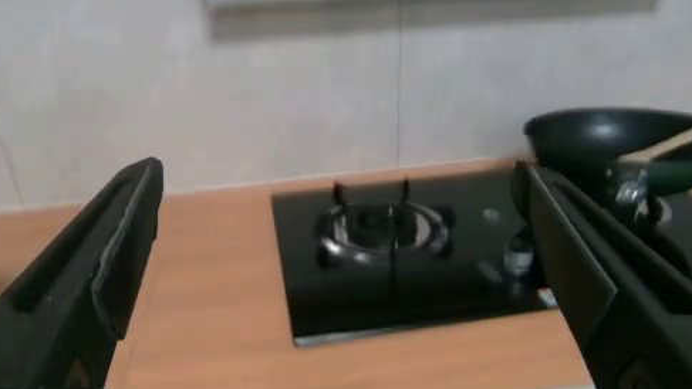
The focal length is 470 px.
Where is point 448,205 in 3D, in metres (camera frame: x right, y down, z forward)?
(0.184, 0.019, 0.867)

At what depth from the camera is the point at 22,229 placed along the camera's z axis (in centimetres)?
79.6

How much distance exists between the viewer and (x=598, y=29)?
1.03m

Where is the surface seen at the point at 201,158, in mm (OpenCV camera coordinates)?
(-304, -76, 943)

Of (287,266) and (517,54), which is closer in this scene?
(287,266)

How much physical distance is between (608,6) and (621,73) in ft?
0.55

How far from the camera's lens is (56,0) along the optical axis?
0.75 meters

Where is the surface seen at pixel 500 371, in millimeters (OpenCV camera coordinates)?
(169, 195, 529)

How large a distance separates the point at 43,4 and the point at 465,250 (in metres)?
0.82

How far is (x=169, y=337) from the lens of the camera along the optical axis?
557 millimetres

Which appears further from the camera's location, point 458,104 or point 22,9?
point 458,104

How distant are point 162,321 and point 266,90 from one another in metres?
0.50

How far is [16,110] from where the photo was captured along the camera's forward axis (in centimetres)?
81.4

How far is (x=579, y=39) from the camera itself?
40.76 inches

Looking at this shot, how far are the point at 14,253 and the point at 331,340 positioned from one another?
0.56 meters

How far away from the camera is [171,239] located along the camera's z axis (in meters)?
0.77

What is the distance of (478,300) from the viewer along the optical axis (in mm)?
632

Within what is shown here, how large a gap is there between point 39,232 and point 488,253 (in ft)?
2.53

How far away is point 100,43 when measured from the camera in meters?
0.80

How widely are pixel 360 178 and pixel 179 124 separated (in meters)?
0.39
